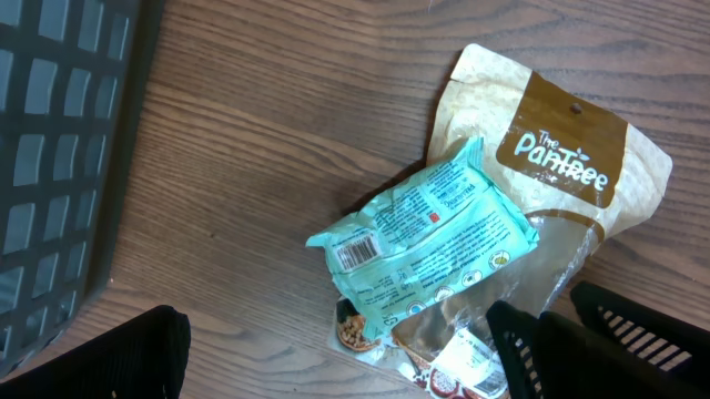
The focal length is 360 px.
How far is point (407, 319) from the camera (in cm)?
23.2
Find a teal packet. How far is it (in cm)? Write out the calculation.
Location: (439, 231)
Edges: (342, 292), (501, 194)
Apparent size = sqrt((501 - 342)^2 + (292 - 194)^2) = 187 px
Real size: about 11.3 cm
Distance = focal length * real size / apparent size = 360 * 11.3 / 187 = 21.8 cm
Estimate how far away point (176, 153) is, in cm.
27.1
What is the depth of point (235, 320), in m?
0.286
